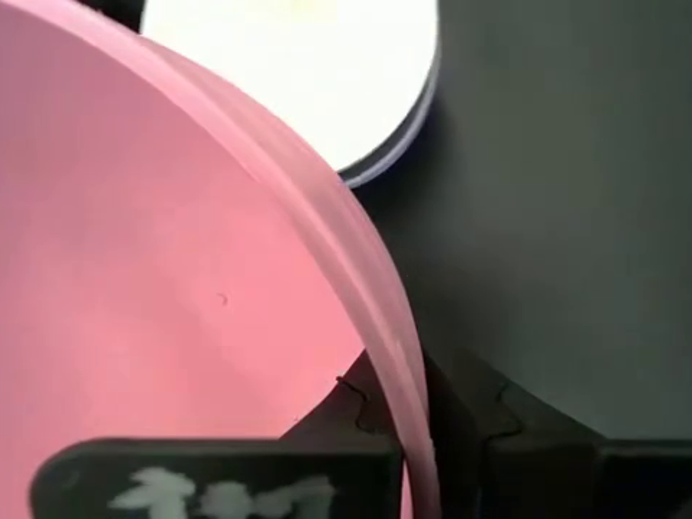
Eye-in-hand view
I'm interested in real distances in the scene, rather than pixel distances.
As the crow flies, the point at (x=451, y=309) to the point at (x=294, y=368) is 0.206 m.
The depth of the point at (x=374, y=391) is 0.071 m.
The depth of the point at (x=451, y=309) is 0.310 m.
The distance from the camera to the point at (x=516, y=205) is 0.304 m.
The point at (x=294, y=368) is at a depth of 0.122 m.
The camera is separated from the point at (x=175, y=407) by 0.136 m.
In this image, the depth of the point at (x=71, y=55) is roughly 0.097 m.
